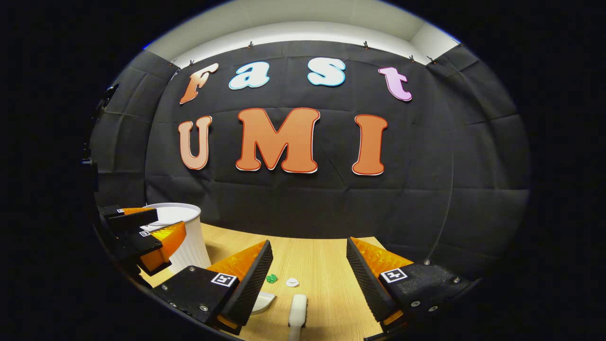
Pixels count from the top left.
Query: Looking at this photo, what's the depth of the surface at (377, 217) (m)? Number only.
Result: 0.586
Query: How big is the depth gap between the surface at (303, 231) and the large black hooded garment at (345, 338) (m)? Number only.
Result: large black hooded garment not found
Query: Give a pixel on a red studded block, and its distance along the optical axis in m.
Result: not in the image
